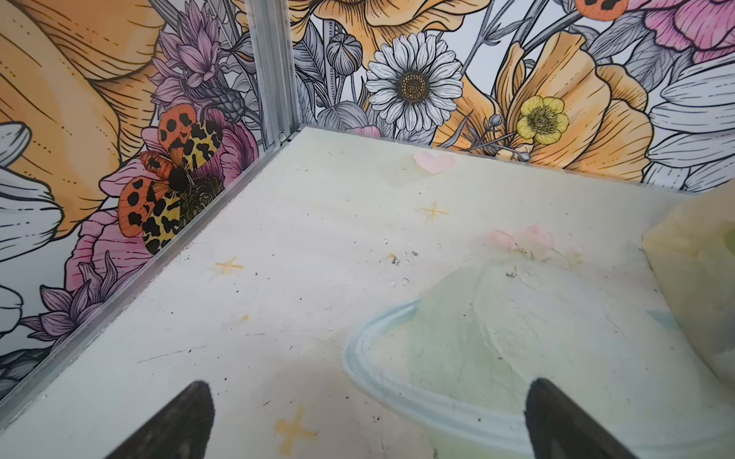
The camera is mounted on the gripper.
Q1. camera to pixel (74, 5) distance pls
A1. Roughly 0.223 meters.

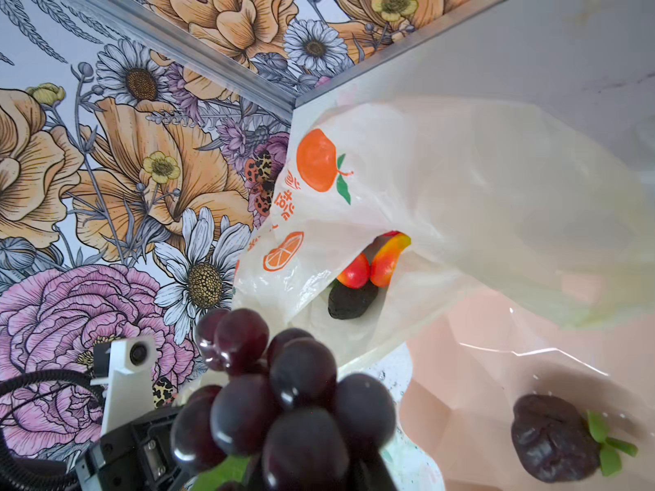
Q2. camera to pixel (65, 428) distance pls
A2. Roughly 0.486 meters.

